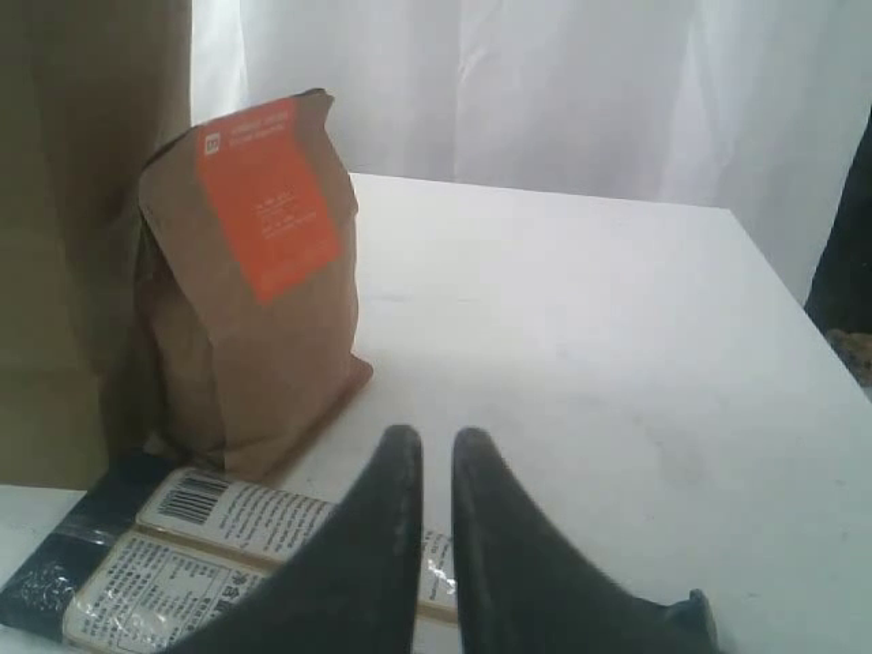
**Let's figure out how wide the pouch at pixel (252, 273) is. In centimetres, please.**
11.7

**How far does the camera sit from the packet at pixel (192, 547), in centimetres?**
29.2

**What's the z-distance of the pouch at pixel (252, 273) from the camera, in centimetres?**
31.3

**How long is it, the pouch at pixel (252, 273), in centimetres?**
18.2

